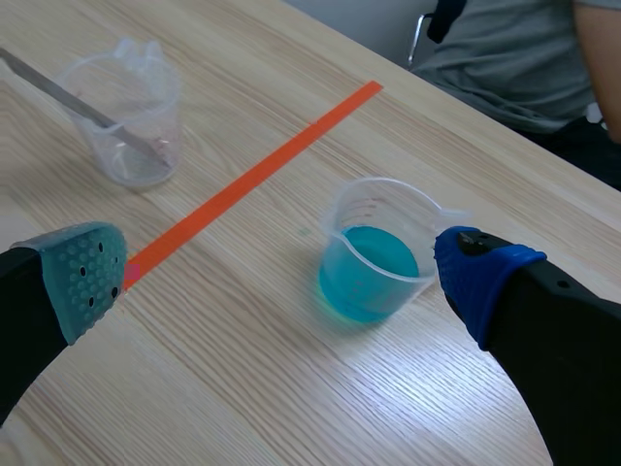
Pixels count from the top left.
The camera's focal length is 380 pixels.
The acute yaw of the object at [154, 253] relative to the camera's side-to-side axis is 52°.
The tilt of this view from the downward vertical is 35°.
